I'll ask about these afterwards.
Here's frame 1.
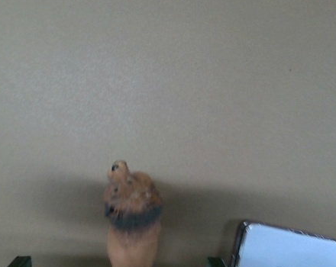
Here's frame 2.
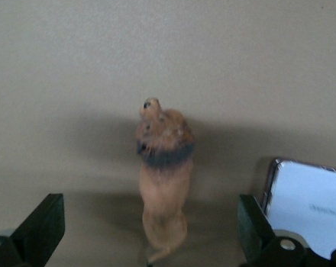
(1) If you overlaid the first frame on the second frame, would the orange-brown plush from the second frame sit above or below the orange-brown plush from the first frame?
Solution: above
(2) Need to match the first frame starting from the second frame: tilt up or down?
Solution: up
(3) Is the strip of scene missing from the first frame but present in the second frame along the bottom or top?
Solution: bottom
